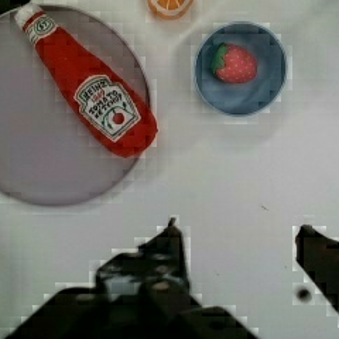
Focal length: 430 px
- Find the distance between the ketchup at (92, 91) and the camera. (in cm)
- 48.8 cm
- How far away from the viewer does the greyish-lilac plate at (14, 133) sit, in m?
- 0.533 m
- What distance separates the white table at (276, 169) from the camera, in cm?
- 56.5 cm
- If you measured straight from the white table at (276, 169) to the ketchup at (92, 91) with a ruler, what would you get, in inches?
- 10.0 in
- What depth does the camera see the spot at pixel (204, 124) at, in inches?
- 21.9 in
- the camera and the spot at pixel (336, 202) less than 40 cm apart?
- no
